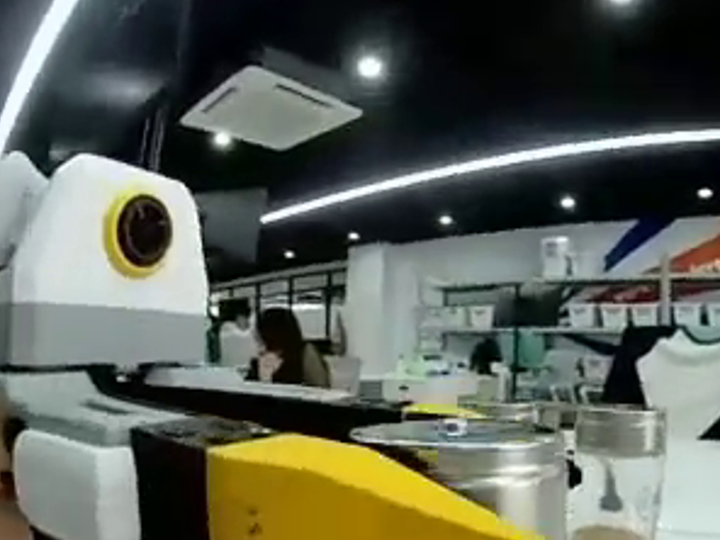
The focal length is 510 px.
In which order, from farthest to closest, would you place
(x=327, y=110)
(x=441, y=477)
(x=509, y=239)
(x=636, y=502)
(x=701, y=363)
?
(x=509, y=239) → (x=327, y=110) → (x=701, y=363) → (x=636, y=502) → (x=441, y=477)

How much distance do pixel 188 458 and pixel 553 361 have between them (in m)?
5.494

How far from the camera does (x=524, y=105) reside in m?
3.747

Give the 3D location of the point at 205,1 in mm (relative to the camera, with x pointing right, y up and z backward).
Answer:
(-956, 1618, -2654)

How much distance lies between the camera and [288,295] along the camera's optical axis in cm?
631.2

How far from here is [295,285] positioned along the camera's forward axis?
631.5 cm

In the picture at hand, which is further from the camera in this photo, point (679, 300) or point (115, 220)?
point (679, 300)

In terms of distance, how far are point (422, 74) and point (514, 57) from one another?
0.660 m

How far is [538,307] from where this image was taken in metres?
3.789

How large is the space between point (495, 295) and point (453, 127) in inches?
89.54

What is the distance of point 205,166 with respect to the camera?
490.8cm

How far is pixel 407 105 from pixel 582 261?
2.801 metres

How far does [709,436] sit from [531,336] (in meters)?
2.974

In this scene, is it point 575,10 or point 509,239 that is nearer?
point 575,10

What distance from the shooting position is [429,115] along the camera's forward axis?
4.051m

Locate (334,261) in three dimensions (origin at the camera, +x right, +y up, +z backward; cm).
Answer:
(-31.1, 10.8, -626.5)

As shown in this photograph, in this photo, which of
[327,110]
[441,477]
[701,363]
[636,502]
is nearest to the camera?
[441,477]

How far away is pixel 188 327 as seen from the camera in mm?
170

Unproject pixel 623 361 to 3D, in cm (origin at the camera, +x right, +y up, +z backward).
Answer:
(64.8, -20.8, -113.3)

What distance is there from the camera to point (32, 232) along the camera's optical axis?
0.121 meters

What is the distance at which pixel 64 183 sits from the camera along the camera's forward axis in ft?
0.424

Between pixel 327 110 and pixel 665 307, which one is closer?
pixel 327 110

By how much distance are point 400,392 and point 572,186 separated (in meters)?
3.031
